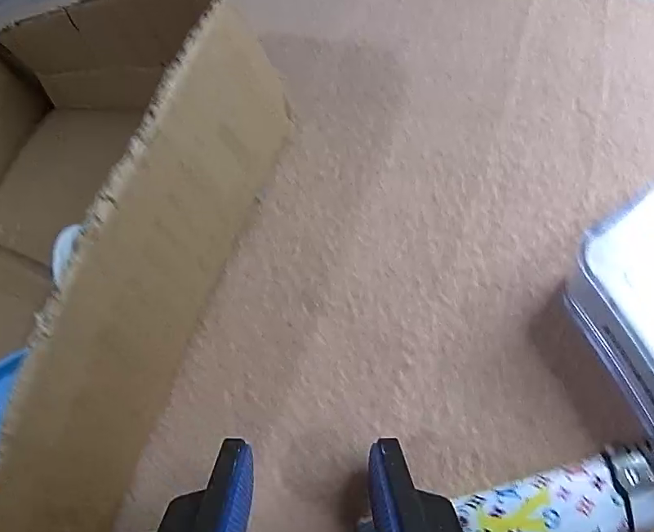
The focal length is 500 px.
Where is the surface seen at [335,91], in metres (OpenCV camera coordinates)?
(0.003, -0.067, 0.187)

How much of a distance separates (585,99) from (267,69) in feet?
0.362

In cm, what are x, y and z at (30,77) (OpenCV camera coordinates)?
(-15.2, -10.4, 21.9)

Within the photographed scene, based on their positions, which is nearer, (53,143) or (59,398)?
(59,398)

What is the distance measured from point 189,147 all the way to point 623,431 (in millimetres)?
136

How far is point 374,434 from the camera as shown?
0.131 m

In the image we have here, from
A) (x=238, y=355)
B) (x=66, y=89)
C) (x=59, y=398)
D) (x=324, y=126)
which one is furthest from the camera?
(x=66, y=89)

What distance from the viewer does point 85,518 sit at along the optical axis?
0.390ft

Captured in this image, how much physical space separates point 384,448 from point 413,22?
16.9 cm

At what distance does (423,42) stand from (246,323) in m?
0.130

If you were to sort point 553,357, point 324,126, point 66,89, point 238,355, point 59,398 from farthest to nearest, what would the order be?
point 66,89 > point 324,126 > point 238,355 > point 553,357 > point 59,398

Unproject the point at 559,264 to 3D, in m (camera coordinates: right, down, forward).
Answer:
(0.068, -0.002, 0.136)

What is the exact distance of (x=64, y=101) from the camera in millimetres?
228

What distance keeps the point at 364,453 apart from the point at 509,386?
0.043m

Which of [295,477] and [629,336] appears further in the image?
[295,477]

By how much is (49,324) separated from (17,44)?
0.184m

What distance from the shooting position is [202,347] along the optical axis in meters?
0.156

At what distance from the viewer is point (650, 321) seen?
0.100 metres

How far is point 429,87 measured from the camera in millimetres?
176

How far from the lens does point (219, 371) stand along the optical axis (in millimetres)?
151

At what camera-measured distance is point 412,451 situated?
4.97 inches

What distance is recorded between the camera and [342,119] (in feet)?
0.590

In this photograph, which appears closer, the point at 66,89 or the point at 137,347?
the point at 137,347
